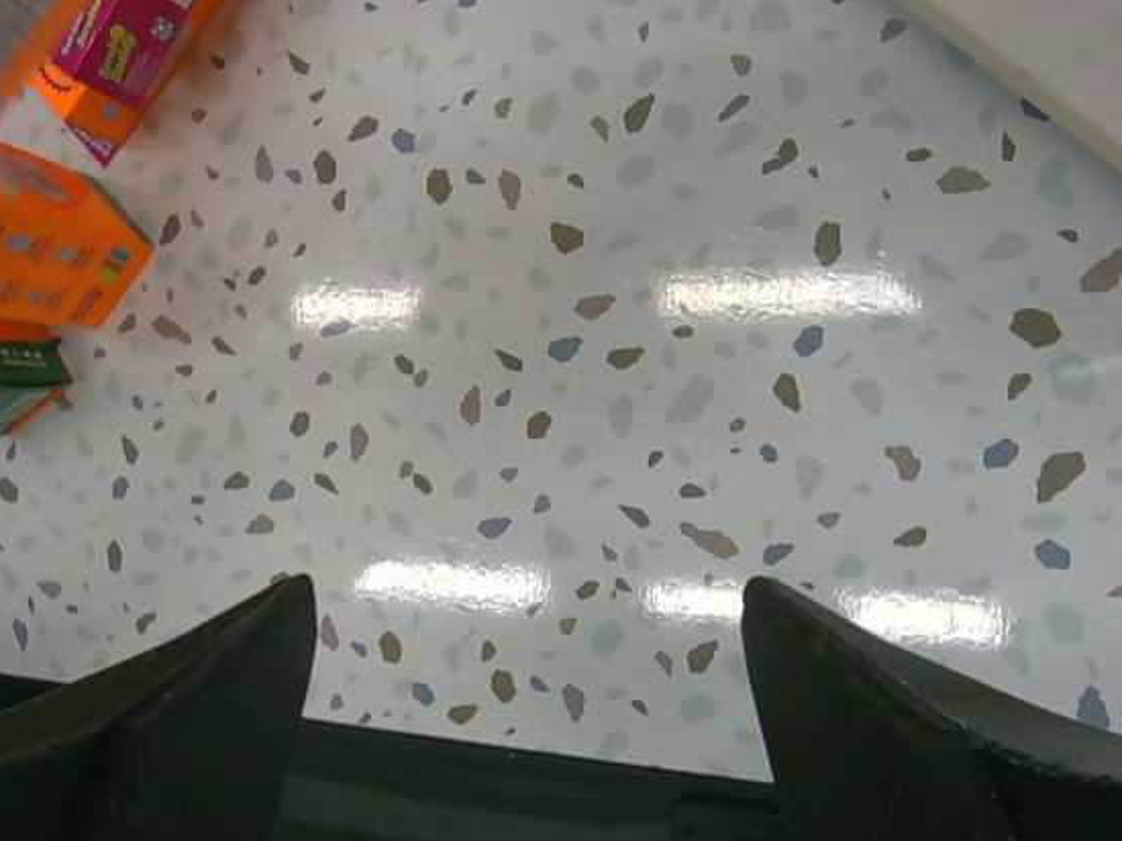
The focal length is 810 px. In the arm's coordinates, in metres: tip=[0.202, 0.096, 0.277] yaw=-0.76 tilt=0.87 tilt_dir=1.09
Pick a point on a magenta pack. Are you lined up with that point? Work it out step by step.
Magenta pack: pixel (121, 39)
Going straight down, the gripper lands at: (697, 508)
Gap right in the image ≈ -0.277 m
Gap up in the image ≈ 0.236 m
Image right, in the arm's axes = (cos(yaw), sin(yaw)) = (cos(-0.76), sin(-0.76)) = (0.725, -0.689)
Image up, in the arm's axes = (-sin(yaw), cos(yaw)) = (0.689, 0.725)
Move = gap right × image right + gap up × image up = -0.277 × (0.725, -0.689) + 0.236 × (0.689, 0.725) = (-0.038, 0.362) m
New position = tip + move = (0.202, 0.096) + (-0.038, 0.362) = (0.164, 0.458) m
Distance to move = √((-0.038)² + 0.362²) = 0.364 m
Lined up (within 0.02 m)? 0.364 ≥ 0.02, so no
